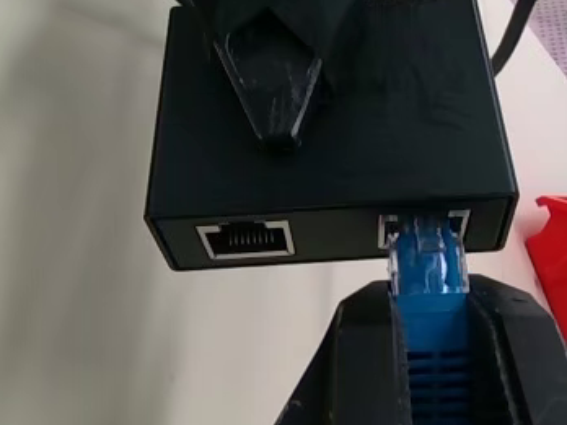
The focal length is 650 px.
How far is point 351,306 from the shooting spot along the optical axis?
0.275 ft

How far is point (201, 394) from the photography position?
21.7 centimetres

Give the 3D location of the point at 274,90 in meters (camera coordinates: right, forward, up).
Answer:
(-0.001, 0.102, 0.019)

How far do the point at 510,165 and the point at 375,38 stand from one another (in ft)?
0.12

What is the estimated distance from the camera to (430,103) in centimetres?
11.2

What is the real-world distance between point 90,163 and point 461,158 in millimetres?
155

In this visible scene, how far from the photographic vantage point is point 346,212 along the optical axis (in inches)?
4.10

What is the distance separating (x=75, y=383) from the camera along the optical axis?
189mm

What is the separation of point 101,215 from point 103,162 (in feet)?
0.07

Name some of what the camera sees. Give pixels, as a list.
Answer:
- blue Ethernet cable (430,261)

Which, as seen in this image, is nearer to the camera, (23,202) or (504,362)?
(504,362)

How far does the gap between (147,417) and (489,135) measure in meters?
0.14

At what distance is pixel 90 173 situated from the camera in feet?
0.74

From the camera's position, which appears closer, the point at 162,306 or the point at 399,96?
the point at 399,96

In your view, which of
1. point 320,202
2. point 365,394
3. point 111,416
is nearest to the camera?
point 365,394

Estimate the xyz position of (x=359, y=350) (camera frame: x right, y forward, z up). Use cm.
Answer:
(0.9, 7.3, -1.6)

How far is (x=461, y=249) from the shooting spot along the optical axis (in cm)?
10.2

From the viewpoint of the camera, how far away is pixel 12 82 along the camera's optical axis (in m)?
0.22
